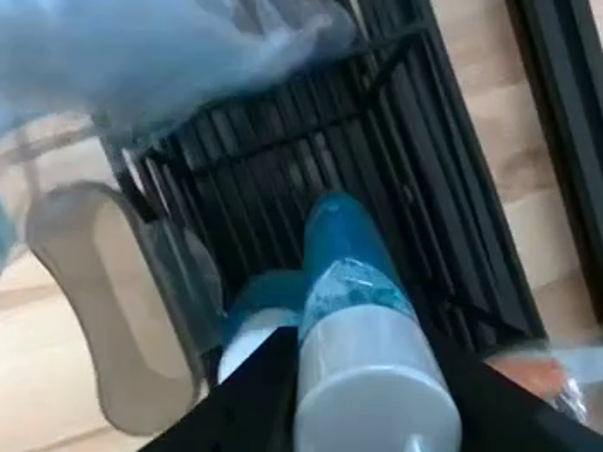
What's the length of the vector from point 504,79 to the blue-and-white tube at 353,358? In millimeters, please.
~179 millimeters
What depth does the camera see point 433,150 at? In millimeters, please.
~204 millimeters
Let me know the depth of the blue-and-white tube at 353,358. In millimeters, please.
~77 millimeters
What's the distance from my viewpoint to point 504,79? In millimeters, please.
~222 millimeters
